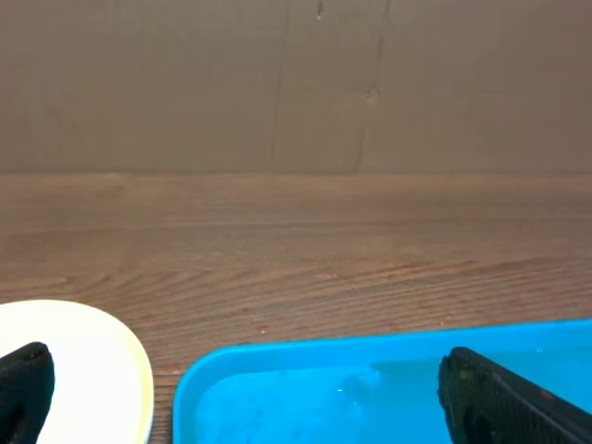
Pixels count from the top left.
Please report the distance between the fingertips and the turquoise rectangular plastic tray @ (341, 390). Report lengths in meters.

My estimate: 0.221 m.

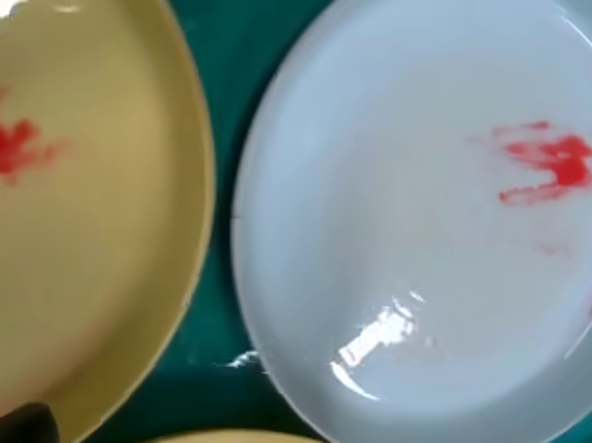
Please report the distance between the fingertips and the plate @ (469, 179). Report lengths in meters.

My estimate: 0.144 m.

